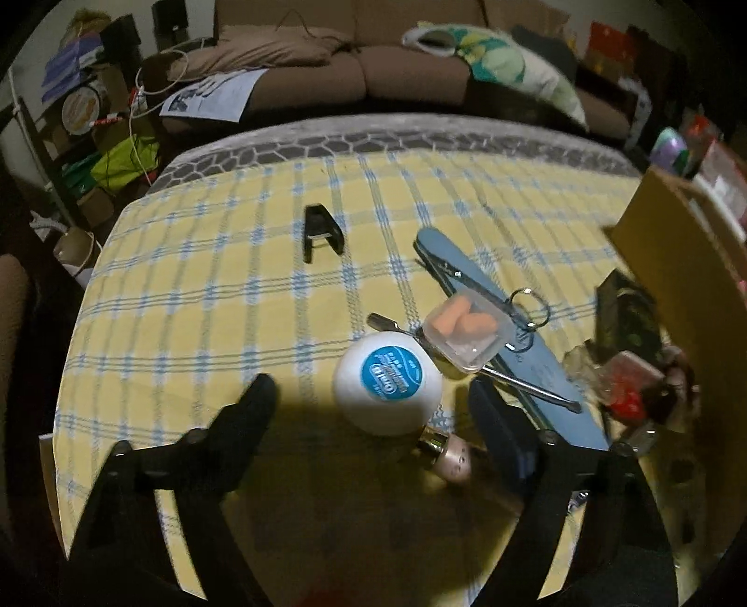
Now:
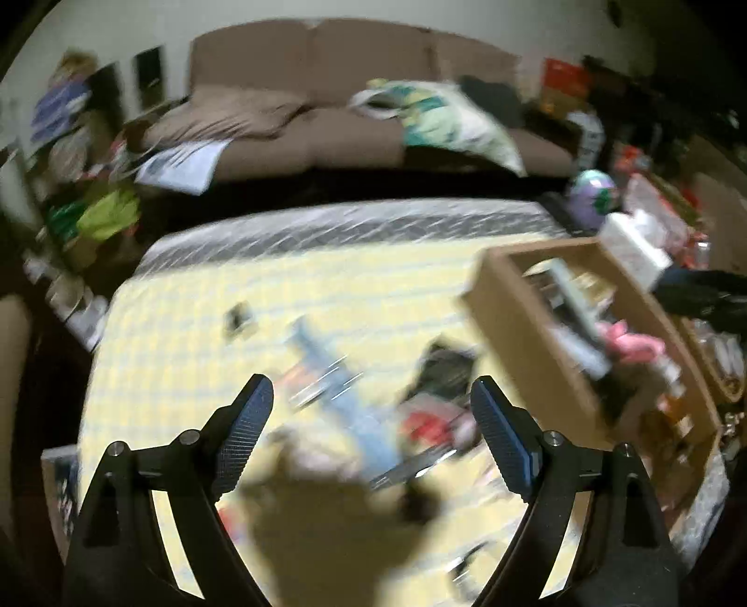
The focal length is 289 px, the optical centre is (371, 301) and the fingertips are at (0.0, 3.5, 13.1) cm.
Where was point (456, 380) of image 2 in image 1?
[651, 330]
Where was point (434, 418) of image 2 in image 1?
[640, 382]
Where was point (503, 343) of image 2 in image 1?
[665, 292]
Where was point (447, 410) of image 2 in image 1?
[653, 371]
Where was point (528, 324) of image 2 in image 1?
[722, 267]
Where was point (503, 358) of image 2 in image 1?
[669, 308]
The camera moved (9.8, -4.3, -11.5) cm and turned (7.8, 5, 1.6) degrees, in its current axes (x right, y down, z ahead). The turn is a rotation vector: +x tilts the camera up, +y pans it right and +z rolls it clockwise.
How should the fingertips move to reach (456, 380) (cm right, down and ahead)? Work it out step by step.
In image 1: (651, 330)
Lens distortion: too large to triangulate
Estimated depth: about 24.7 cm
Right of the camera: about 7.8 cm
Down from the camera: about 7.1 cm
From the fingertips = (right, down, depth) - fingertips = (7.8, 7.1, 24.7) - (0.0, 3.5, 13.1) = (7.8, 3.6, 11.6) cm
Between the fingers? no
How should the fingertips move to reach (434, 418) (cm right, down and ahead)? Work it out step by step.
In image 1: (640, 382)
Lens distortion: too large to triangulate
Estimated depth: about 23.2 cm
Right of the camera: about 5.5 cm
Down from the camera: about 10.1 cm
From the fingertips = (right, down, depth) - fingertips = (5.5, 10.1, 23.2) - (0.0, 3.5, 13.1) = (5.5, 6.6, 10.1) cm
Between the fingers? no
